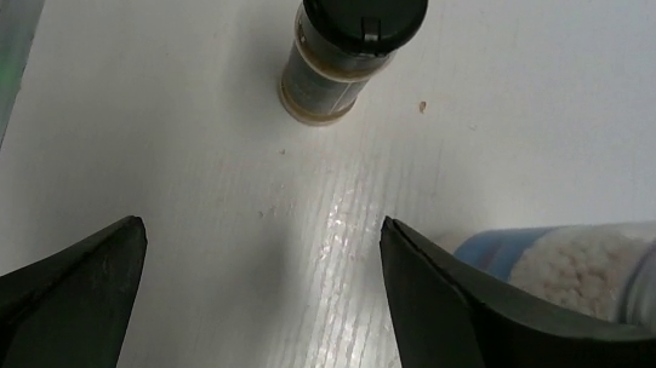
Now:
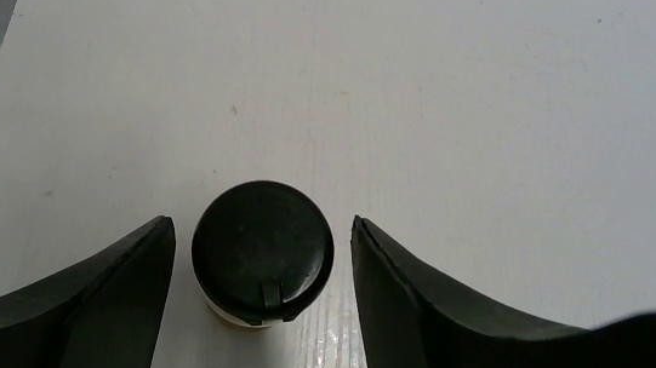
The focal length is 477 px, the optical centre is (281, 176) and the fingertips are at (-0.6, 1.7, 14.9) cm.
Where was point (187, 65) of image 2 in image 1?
out of view
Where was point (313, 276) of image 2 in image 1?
[407, 21]
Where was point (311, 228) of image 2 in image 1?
out of view
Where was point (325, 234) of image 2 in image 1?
out of view
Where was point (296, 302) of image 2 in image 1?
[390, 40]
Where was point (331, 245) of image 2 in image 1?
[426, 2]
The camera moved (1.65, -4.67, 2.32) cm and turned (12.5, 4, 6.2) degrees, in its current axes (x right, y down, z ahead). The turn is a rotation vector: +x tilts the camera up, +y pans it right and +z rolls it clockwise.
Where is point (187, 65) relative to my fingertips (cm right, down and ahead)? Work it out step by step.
Match in image 1: out of view, so can't triangulate
Depth ≈ 27.2 cm
Right of the camera = (x − centre x) × depth / focal length = (187 − 281) × 27.2 / 477 = -5.4 cm
Down from the camera = (y − centre y) × depth / focal length = (65 − 176) × 27.2 / 477 = -6.3 cm
From the fingertips = (right, down, depth) − fingertips = (-5.4, -6.3, 27.2) − (-0.6, 1.7, 14.9) = (-4.8, -8.0, 12.3) cm
If I closed now, would that point be between the fingertips? no
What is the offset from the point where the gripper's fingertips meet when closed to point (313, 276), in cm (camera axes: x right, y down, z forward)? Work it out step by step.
Match in image 1: (407, 21)
Lens distortion: small
Corrected for the turn = (407, 21) rotated by (-12.5, -4, -6.2) degrees = (356, 121)
Shift in y = 121 − 276 = -155 px
Pixels from centre = 121 − 176 = -55 px
Depth = (focal length × move down − pixels from centre × move ahead) / shift = (477 × (-4.67) − (-55) × 2.32) / (-155) = (-2227.59 − (-127.6)) / (-155) = -2099.99 / (-155) = 13.5 cm
Right of the camera = (x − centre x) × depth / focal length = (313 − 281) × 13.5 / 477 = 0.9 cm
Down from the camera = (y − centre y) × depth / focal length = (276 − 176) × 13.5 / 477 = 2.8 cm
From the fingertips = (right, down, depth) − fingertips = (0.9, 2.8, 13.5) − (-0.6, 1.7, 14.9) = (1.5, 1.1, -1.4) cm
If I closed now, would that point be between the fingertips? yes
